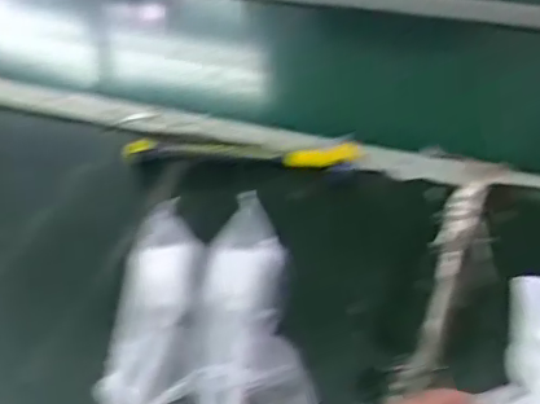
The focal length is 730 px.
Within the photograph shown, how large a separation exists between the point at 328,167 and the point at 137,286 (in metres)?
0.25

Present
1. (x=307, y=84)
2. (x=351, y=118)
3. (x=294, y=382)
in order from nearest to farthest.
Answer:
(x=294, y=382) → (x=351, y=118) → (x=307, y=84)

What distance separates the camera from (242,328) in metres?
0.56

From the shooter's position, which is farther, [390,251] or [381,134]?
[381,134]

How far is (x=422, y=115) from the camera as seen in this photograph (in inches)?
52.75

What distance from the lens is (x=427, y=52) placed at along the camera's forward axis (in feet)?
4.39

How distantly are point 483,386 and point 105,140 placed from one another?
52.7 centimetres

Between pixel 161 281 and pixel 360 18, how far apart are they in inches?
42.94

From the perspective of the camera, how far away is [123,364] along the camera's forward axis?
0.54m

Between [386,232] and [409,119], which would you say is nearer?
[386,232]

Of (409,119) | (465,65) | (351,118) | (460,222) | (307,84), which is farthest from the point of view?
(307,84)

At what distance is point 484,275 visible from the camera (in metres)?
0.60

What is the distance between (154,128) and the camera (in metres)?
0.85

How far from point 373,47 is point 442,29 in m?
0.20

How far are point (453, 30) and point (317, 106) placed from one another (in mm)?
492

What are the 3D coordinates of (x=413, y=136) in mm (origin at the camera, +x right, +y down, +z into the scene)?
(266, -121, 1366)

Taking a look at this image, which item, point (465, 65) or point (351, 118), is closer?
point (465, 65)

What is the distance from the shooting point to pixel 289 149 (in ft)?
2.50

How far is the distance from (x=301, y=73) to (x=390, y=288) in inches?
46.48

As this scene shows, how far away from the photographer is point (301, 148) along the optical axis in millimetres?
756

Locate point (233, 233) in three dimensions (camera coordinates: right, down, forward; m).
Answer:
(-0.029, 0.026, 0.592)

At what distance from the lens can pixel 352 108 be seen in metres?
1.57

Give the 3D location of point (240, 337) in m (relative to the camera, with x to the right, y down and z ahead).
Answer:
(-0.023, 0.104, 0.559)
